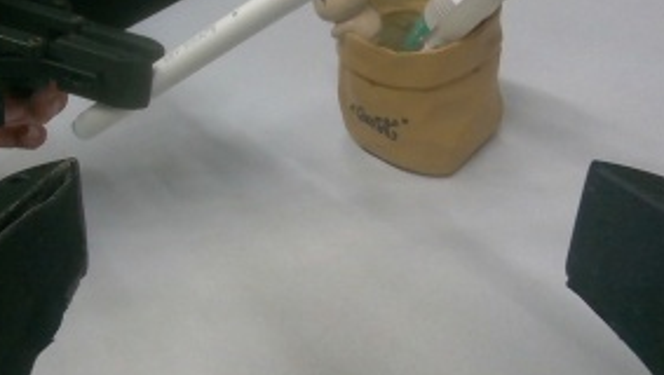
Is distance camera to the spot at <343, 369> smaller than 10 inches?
yes
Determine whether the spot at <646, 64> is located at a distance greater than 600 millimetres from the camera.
no
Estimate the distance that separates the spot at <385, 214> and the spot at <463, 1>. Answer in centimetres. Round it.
11 centimetres
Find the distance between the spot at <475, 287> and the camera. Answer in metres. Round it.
0.22 metres
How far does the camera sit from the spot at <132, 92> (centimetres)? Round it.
20 centimetres
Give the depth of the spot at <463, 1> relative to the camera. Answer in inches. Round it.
8 inches
